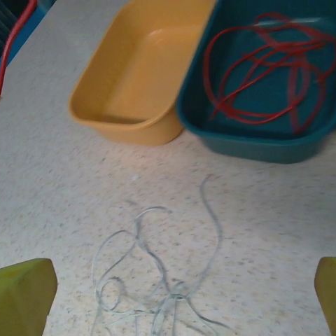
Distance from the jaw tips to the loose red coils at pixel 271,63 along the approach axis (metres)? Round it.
around 0.32 metres

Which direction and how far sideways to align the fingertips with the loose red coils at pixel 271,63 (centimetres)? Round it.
right by 12 centimetres

